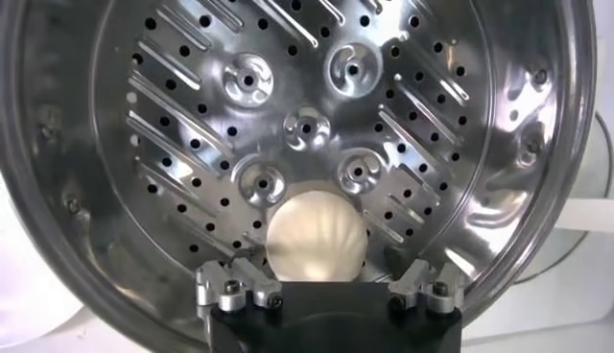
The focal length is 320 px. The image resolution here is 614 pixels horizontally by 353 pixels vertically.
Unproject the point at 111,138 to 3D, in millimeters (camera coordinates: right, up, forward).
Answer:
(-131, 27, 209)

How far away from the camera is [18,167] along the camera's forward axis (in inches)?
5.74

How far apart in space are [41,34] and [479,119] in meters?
0.267

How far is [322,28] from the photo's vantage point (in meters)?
0.208

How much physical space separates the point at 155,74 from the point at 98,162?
0.226 feet

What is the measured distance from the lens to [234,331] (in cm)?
13.2

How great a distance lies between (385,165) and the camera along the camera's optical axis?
0.236m

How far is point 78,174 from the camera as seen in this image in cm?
18.5

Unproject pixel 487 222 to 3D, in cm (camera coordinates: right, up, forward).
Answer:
(12.1, -2.8, 21.5)

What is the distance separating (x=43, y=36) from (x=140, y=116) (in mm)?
66

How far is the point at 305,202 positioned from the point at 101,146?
14.3 cm

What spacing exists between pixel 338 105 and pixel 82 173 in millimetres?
167

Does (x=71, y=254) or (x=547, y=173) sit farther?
(x=547, y=173)

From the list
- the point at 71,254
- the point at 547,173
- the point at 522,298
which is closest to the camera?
the point at 71,254

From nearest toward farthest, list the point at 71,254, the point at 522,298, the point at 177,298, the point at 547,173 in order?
the point at 71,254 < the point at 547,173 < the point at 177,298 < the point at 522,298

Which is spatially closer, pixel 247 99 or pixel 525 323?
pixel 247 99

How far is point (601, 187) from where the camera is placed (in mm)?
452

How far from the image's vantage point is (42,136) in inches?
6.28

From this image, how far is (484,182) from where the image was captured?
9.09 inches

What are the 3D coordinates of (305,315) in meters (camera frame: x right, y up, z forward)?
(-0.002, -0.061, 0.144)

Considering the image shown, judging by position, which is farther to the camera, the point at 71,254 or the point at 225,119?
the point at 225,119

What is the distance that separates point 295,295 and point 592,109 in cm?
18.5

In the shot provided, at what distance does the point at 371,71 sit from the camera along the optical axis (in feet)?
0.711
